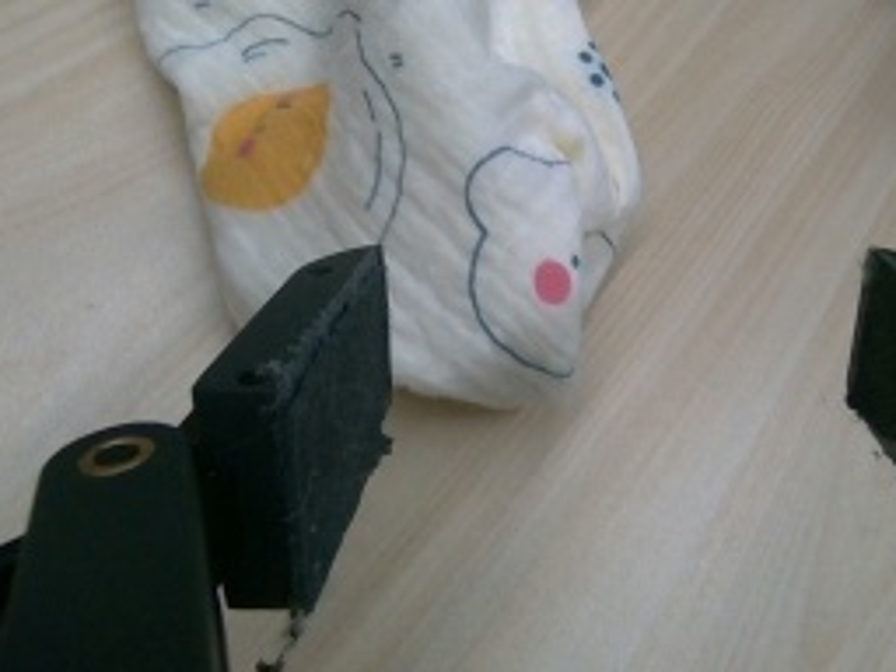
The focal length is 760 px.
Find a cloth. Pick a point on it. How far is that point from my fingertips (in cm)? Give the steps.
Where the fingertips would meet: pixel (621, 302), depth: about 11.4 cm
Cloth: pixel (393, 117), depth: about 14.6 cm
Ahead = object depth - fingertip depth = 14.6 - 11.4 = 3.2 cm
Right of the fingertips: about -4.1 cm
Down from the fingertips: about -3.3 cm
Distance = sqrt(ahead^2 + right^2 + down^2) = sqrt(3.2^2 + (-4.1)^2 + (-3.3)^2) = 6.2 cm
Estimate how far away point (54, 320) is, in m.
0.152
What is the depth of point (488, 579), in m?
0.159
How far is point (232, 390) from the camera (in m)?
0.067
